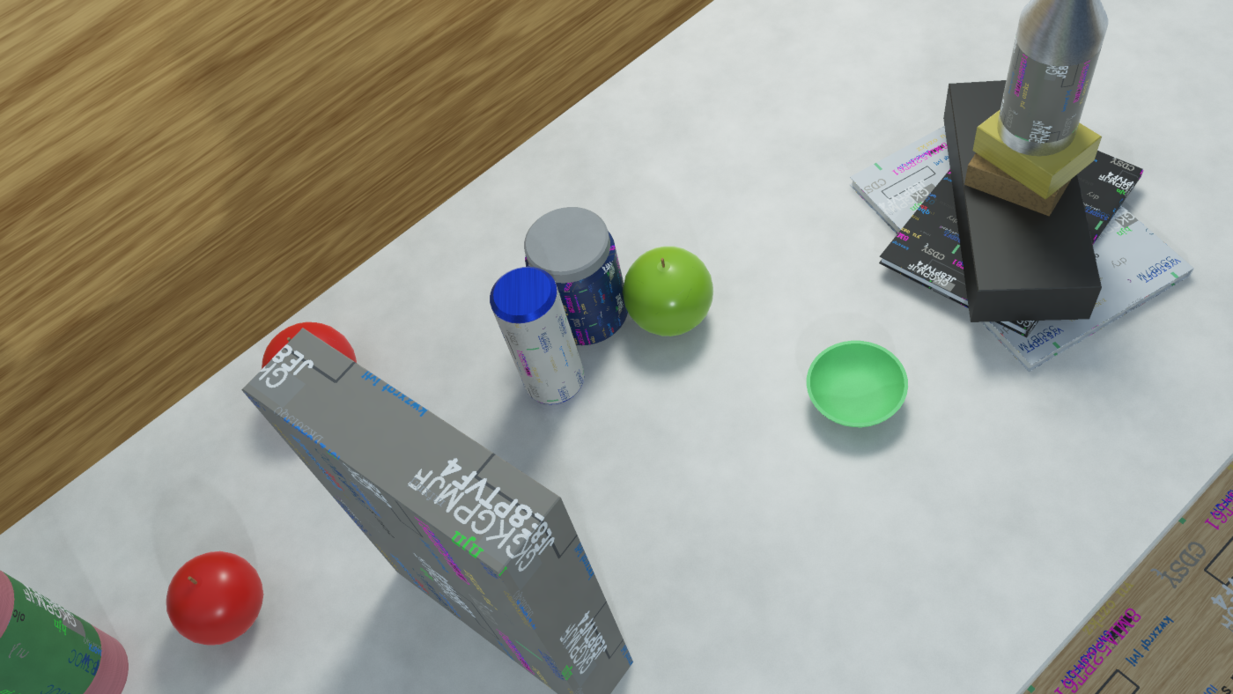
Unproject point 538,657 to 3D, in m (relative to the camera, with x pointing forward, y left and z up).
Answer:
(0.705, 0.050, -0.201)

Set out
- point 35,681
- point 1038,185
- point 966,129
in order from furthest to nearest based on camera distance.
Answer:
point 966,129 → point 1038,185 → point 35,681

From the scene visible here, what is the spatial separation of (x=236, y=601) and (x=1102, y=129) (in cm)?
85.6

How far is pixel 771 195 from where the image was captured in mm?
1025

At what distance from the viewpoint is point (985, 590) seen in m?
0.80

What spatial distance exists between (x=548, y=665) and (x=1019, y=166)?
527mm

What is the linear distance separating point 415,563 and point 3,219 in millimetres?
692

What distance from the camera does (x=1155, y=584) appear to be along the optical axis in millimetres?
1673

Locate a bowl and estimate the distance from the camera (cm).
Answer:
(857, 383), 90.0 cm

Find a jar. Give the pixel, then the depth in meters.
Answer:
(580,270), 0.874 meters

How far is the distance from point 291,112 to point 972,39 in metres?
0.77

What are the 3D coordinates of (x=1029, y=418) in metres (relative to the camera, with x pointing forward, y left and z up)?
(0.865, -0.327, -0.057)

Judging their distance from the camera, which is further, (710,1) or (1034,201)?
(710,1)

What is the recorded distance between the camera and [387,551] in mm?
801

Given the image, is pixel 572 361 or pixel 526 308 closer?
pixel 526 308

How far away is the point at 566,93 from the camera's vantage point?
1614 millimetres

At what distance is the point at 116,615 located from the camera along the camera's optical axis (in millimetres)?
888

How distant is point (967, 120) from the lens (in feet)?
3.12

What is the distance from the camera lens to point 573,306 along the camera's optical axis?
0.91 metres
